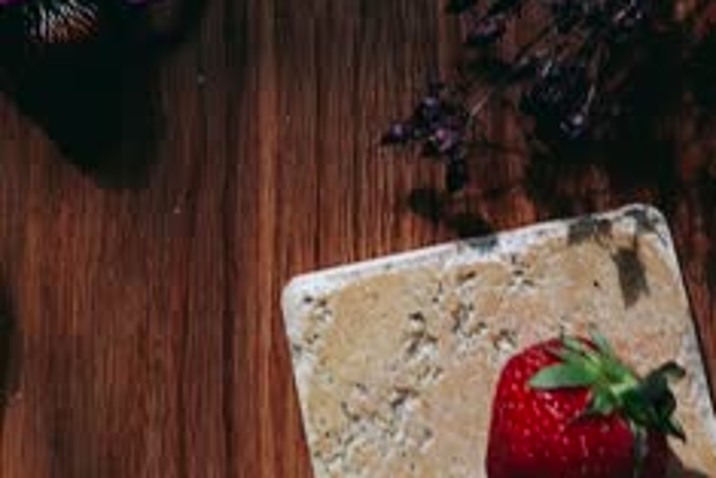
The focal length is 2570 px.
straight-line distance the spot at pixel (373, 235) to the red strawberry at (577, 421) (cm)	8.9
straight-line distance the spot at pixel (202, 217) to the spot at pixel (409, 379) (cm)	7.1
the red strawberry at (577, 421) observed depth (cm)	63.1
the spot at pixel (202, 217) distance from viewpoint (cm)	69.3
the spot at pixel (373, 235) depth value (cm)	69.2
